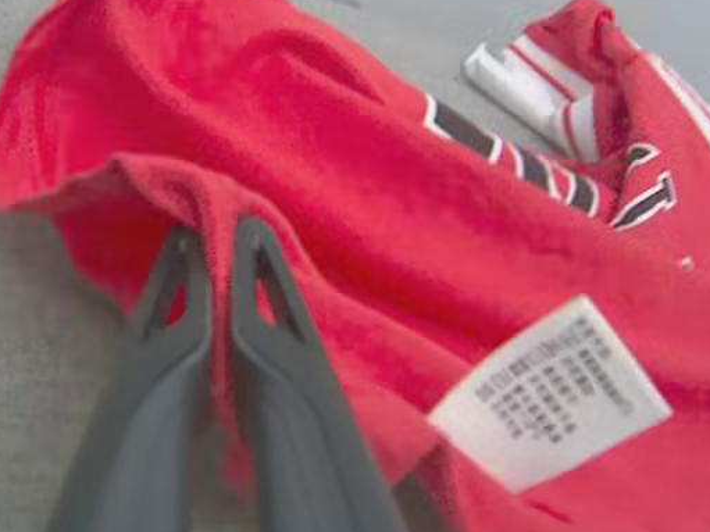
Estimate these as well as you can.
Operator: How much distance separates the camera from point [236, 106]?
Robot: ~17.2 centimetres
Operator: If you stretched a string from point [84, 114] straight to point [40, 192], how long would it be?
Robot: ~2.2 centimetres
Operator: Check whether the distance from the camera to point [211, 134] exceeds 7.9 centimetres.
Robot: yes
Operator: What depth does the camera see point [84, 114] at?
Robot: ~15.8 centimetres
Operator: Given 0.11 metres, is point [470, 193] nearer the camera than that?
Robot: no
